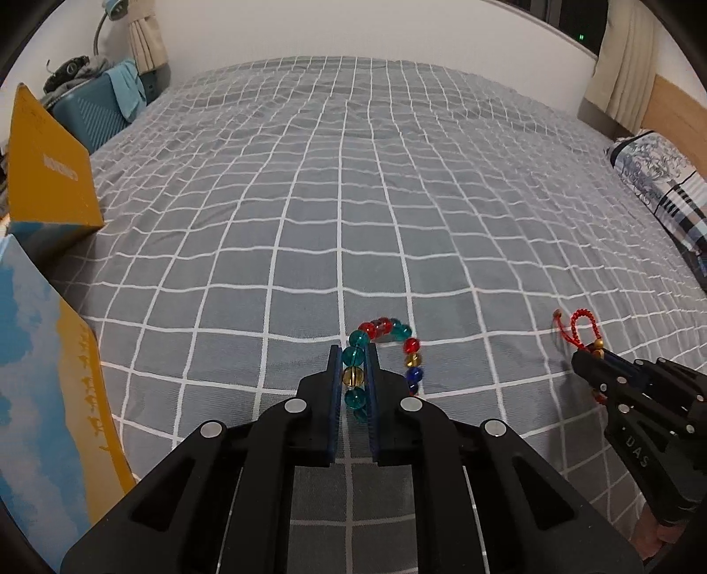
what depth is the point at (347,92) at
Use meters. Return JSON.
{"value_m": 0.546}
Can you measure the point at (237,358) to the point at (389,200) in meters? Return JSON.
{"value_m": 0.203}
How far does the point at (237,358) lie from the point of view of this shot in meters? Return JSON.
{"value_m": 0.147}
